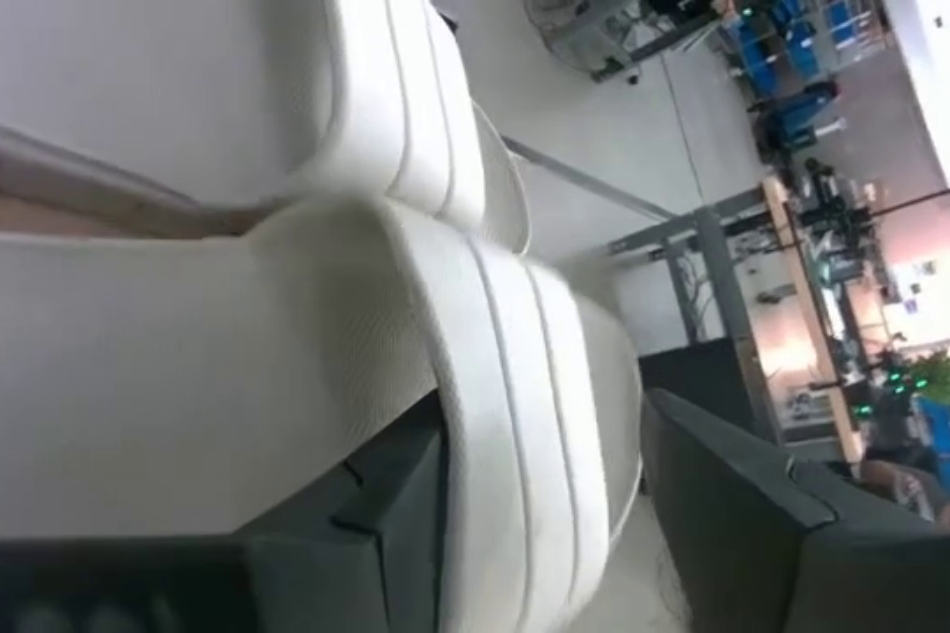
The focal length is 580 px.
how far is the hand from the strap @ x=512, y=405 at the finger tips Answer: roughly 17mm
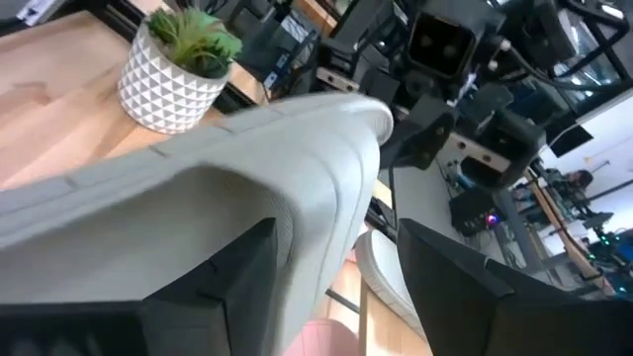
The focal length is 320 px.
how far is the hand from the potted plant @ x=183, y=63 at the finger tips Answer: roughly 405mm
